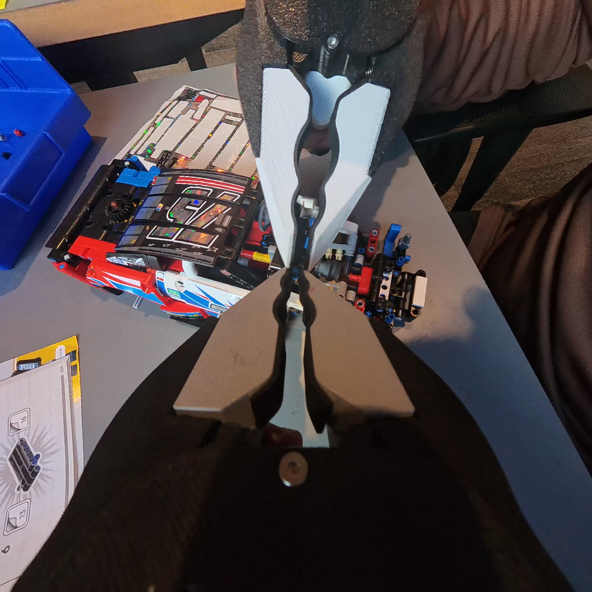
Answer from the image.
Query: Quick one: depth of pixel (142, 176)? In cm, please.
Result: Approximately 21.8 centimeters.
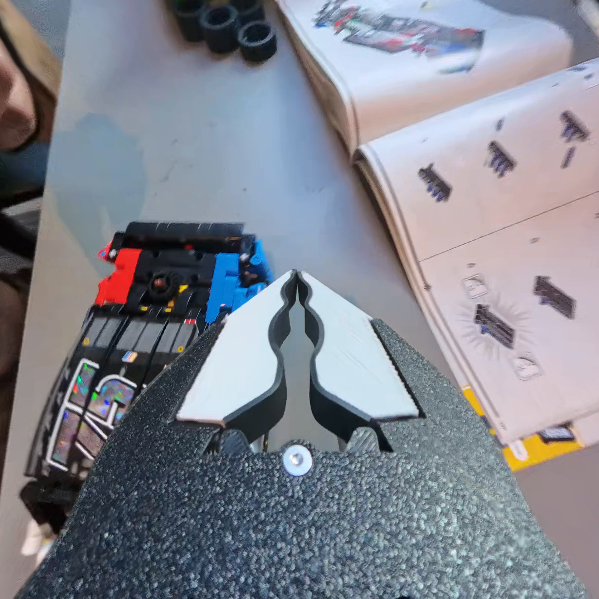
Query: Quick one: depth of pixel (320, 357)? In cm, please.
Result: Approximately 8.1 centimeters.
